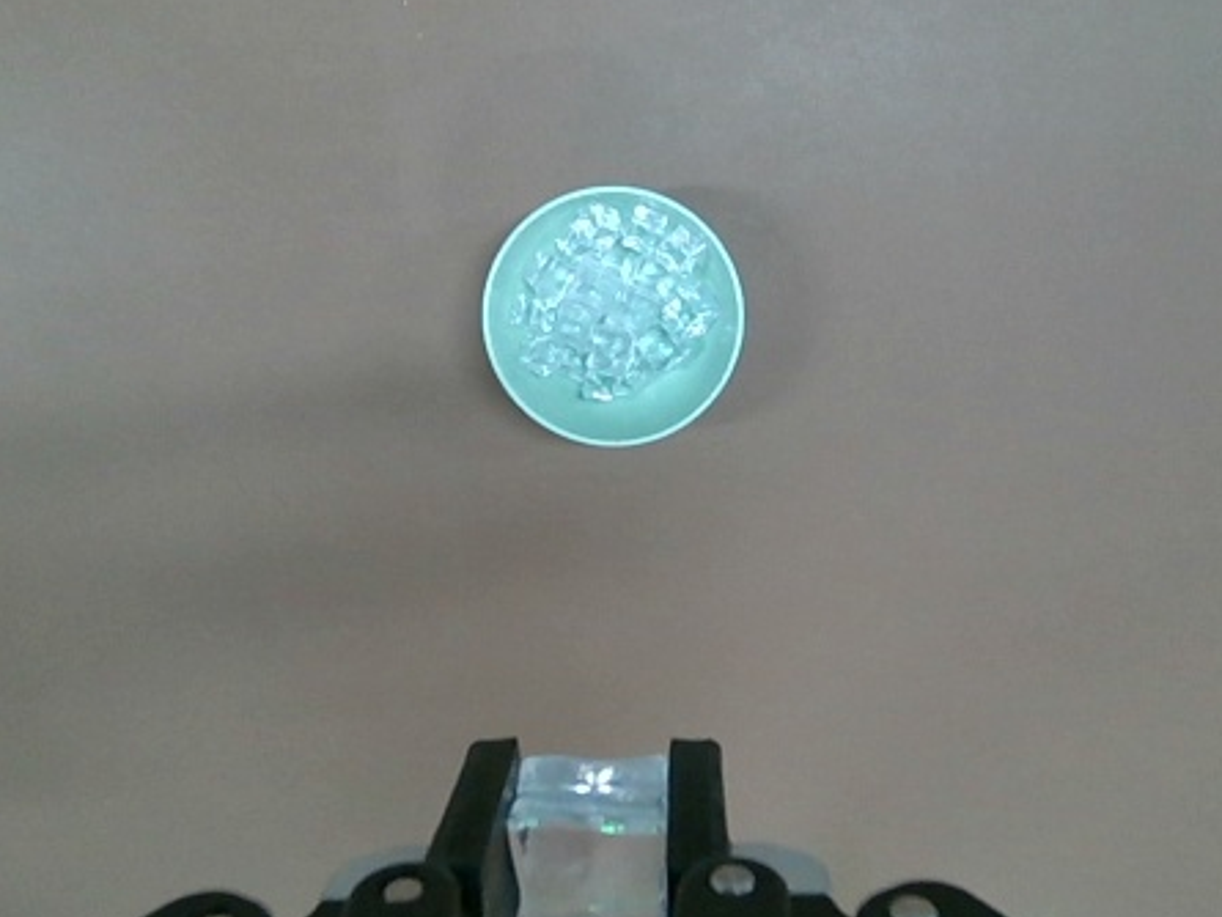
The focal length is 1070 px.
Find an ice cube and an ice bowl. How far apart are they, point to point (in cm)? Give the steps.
Ice cube: at (586, 852), depth ≈ 15.0 cm
Ice bowl: at (613, 314), depth ≈ 57.2 cm
Offset in the image plane ≈ 11.5 cm
Depth offset = 57.2 - 15.0 = 42.2 cm
Straight-line distance = √(offset in the image plane² + depth offset²) = √(11.5² + 42.2²) = 43.7 cm
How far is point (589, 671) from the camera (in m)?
0.641
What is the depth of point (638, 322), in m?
0.573
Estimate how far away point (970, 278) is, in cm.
59.3
